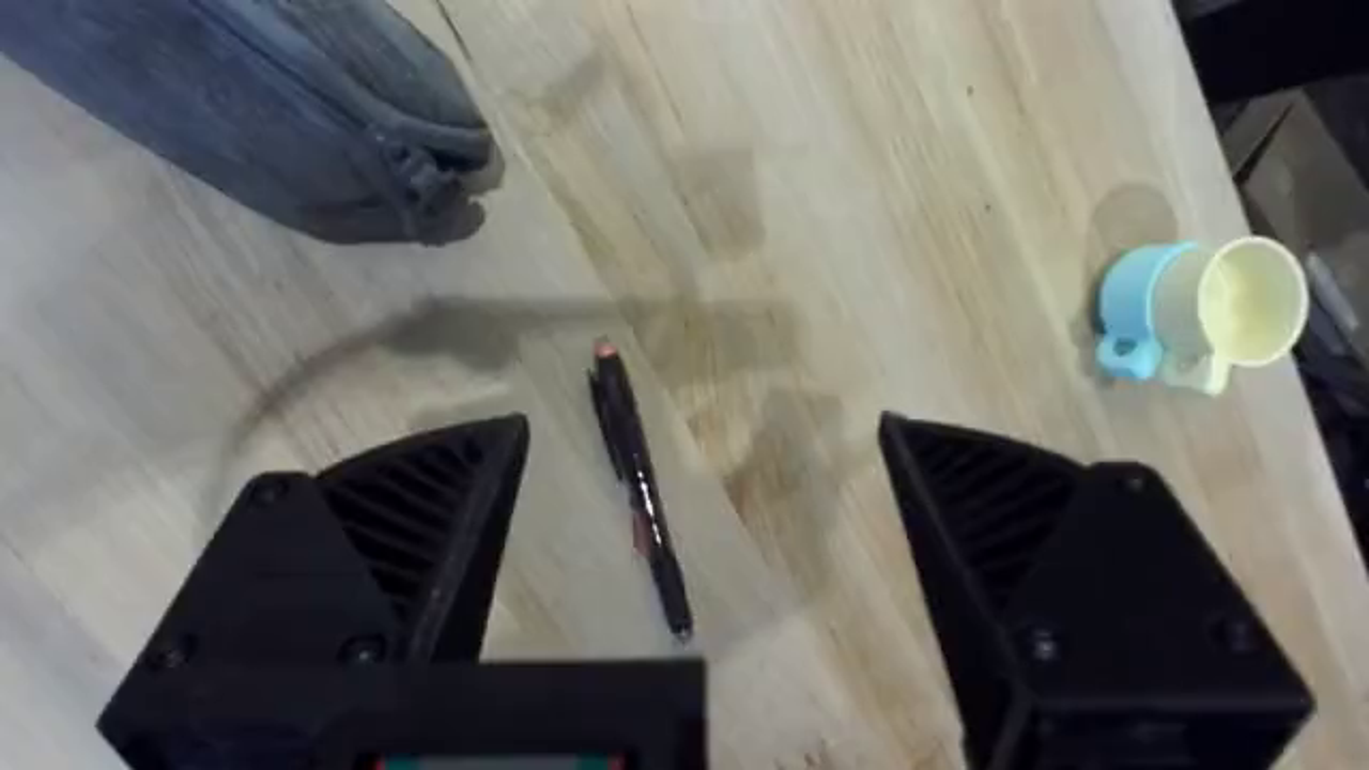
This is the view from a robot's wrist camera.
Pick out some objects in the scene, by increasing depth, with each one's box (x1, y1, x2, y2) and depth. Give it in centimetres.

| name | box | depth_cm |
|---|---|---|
| dark blue pouch | [0, 0, 501, 244] | 21.2 |
| black pen | [588, 340, 693, 642] | 32.3 |
| yellow cup | [1153, 237, 1309, 396] | 34.5 |
| light blue cup | [1095, 242, 1196, 381] | 37.0 |

